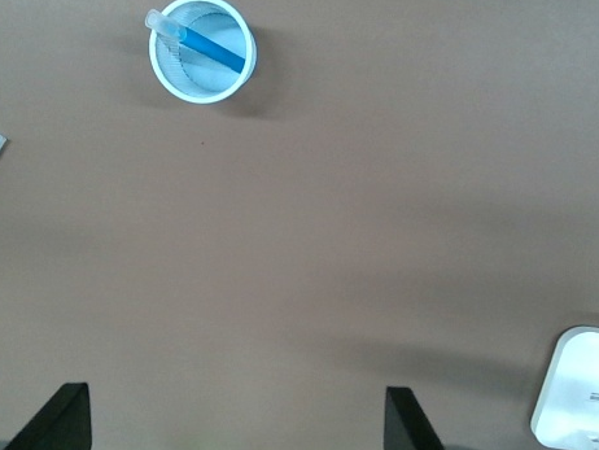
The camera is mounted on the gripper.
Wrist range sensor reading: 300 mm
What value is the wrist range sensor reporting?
The wrist range sensor is reporting 300 mm.
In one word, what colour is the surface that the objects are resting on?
Brown
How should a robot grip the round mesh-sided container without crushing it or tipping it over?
Grip it gently by the rim and keep it upright so that nothing falls out.
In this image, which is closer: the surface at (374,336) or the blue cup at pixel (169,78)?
The blue cup at pixel (169,78)
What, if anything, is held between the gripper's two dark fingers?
Nothing
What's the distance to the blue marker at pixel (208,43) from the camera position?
About 45.3cm
